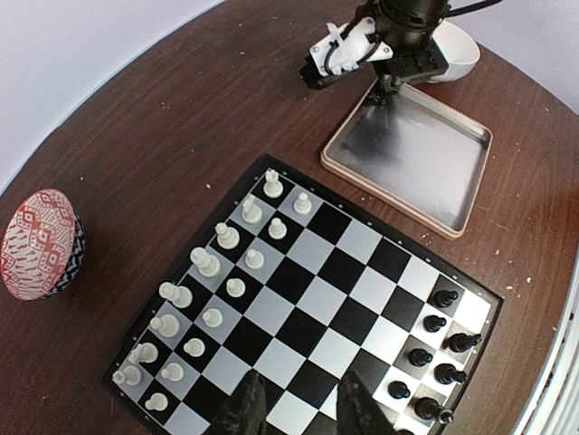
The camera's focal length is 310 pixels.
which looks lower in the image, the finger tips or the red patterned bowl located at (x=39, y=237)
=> The finger tips.
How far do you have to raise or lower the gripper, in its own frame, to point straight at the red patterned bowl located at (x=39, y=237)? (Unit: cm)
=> 3.4 cm down.
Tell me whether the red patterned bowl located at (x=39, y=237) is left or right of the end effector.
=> Left.
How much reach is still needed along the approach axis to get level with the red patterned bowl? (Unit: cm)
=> 16.9 cm.
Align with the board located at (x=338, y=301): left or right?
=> Right.
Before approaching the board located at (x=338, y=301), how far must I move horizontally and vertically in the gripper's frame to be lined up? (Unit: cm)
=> 3.2 cm right; 7.3 cm down.
